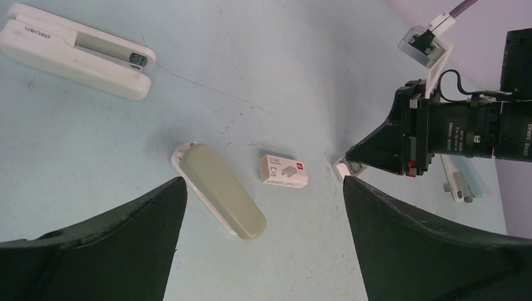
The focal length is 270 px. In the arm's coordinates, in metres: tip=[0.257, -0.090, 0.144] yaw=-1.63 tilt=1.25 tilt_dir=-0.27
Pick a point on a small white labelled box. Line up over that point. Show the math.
Small white labelled box: at (283, 172)
Going straight down, the gripper lands at: (188, 206)
Gap right in the picture ≈ 0.097 m
Gap up in the picture ≈ 0.041 m
Picture right, in the arm's axes = (cos(yaw), sin(yaw)) = (cos(-1.63), sin(-1.63)) = (-0.059, -0.998)
Picture up, in the arm's axes = (-sin(yaw), cos(yaw)) = (0.998, -0.059)
Move = gap right × picture right + gap up × picture up = 0.097 × (-0.059, -0.998) + 0.041 × (0.998, -0.059) = (0.035, -0.099) m
New position = tip + move = (0.257, -0.090) + (0.035, -0.099) = (0.292, -0.189) m
Distance to move = √(0.035² + (-0.099)²) = 0.105 m
Lined up already (within 0.02 m)? 0.105 ≥ 0.02, so no
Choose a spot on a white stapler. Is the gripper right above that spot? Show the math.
White stapler: at (49, 42)
Going straight down, the gripper lands at: (188, 206)
Gap right in the picture ≈ -0.127 m
Gap up in the picture ≈ 0.114 m
Picture right, in the arm's axes = (cos(yaw), sin(yaw)) = (cos(-1.63), sin(-1.63)) = (-0.059, -0.998)
Picture up, in the arm's axes = (-sin(yaw), cos(yaw)) = (0.998, -0.059)
Move = gap right × picture right + gap up × picture up = -0.127 × (-0.059, -0.998) + 0.114 × (0.998, -0.059) = (0.121, 0.120) m
New position = tip + move = (0.257, -0.090) + (0.121, 0.120) = (0.378, 0.030) m
Distance to move = √(0.121² + 0.120²) = 0.170 m
Lined up (within 0.02 m)? 0.170 ≥ 0.02, so no
